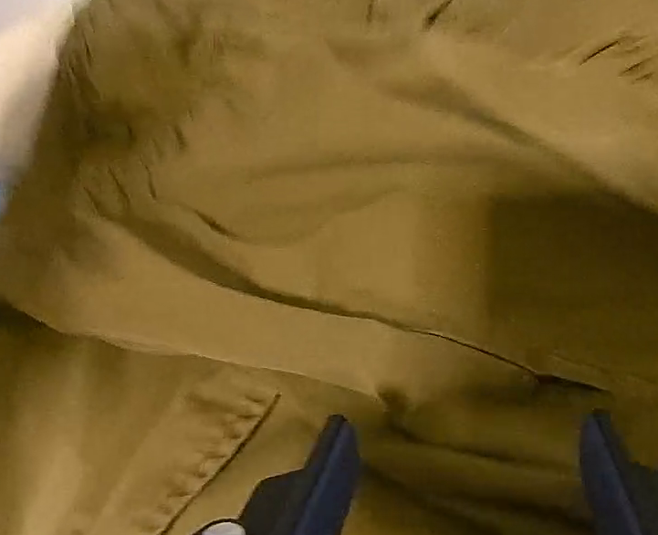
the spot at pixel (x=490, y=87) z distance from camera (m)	0.177
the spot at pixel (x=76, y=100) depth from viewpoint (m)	0.306
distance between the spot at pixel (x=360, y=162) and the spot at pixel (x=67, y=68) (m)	0.229
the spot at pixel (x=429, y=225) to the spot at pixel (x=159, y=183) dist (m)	0.128
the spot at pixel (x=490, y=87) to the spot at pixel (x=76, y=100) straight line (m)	0.247
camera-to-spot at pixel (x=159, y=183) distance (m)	0.239
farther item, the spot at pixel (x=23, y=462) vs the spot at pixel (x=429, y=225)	spot at pixel (x=23, y=462)
